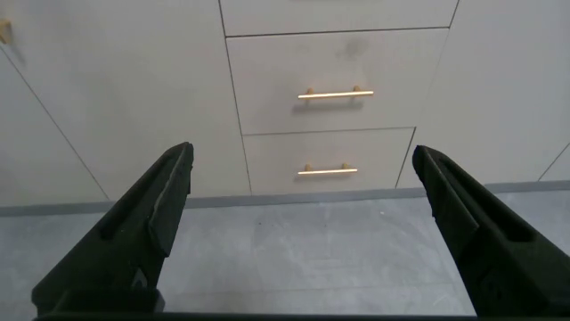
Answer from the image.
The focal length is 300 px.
Q: What's the distance from my viewpoint to the gold handle @ (x=357, y=93)? Give it in meters.
A: ~0.617 m
Q: Longest visible extent of the drawer @ (x=370, y=150)? Give it in meters.
A: ~0.411 m
